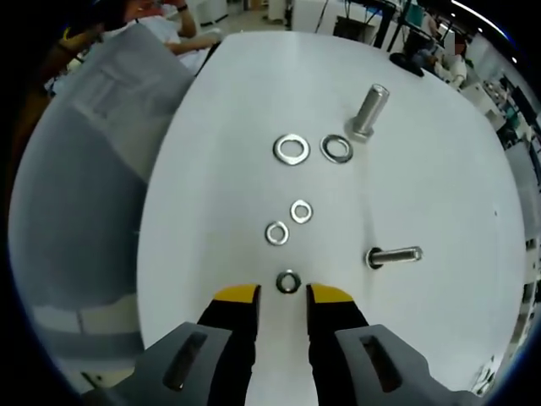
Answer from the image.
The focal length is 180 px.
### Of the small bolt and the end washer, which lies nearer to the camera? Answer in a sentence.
The nearer one is the small bolt.

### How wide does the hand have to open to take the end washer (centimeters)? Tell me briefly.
1.9 cm or so.

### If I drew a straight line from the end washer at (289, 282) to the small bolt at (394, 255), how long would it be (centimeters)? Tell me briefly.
8.0 cm

